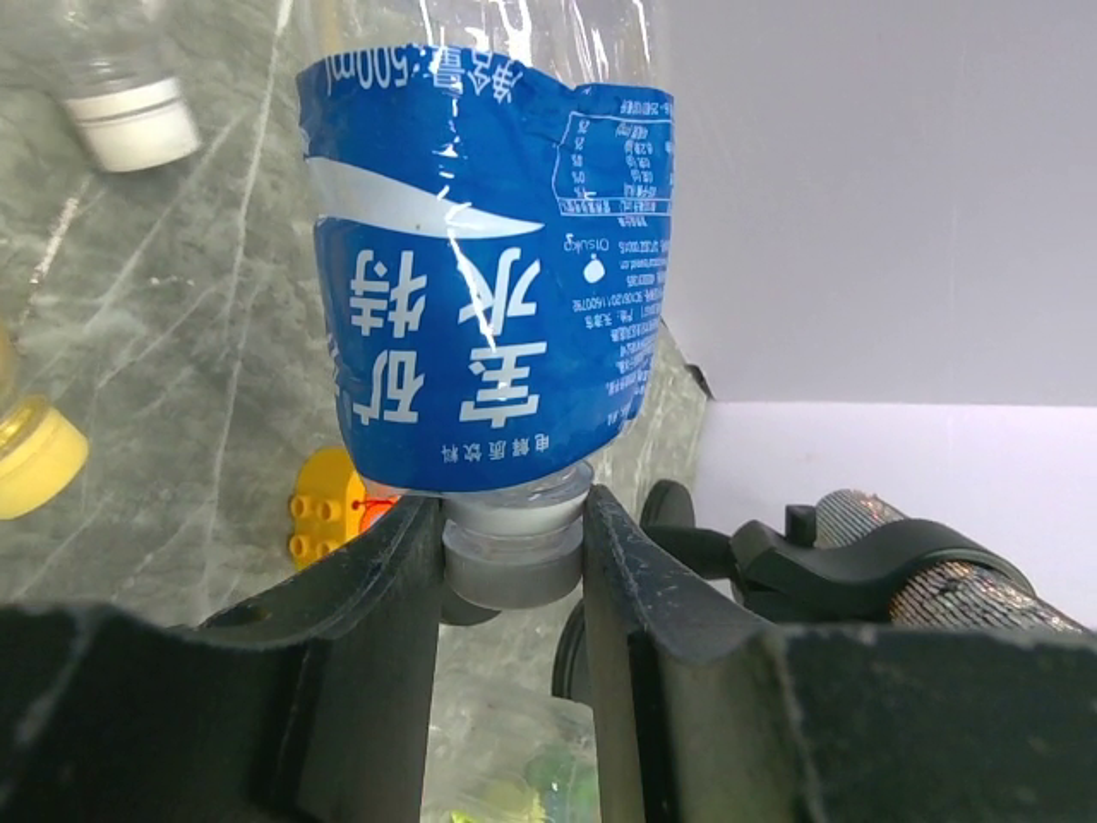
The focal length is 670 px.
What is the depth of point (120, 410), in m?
0.22
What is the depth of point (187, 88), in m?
0.24
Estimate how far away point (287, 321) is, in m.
0.28
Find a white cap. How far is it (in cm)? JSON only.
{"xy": [134, 129], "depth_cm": 19.6}
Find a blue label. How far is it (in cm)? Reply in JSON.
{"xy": [492, 227], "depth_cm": 9.1}
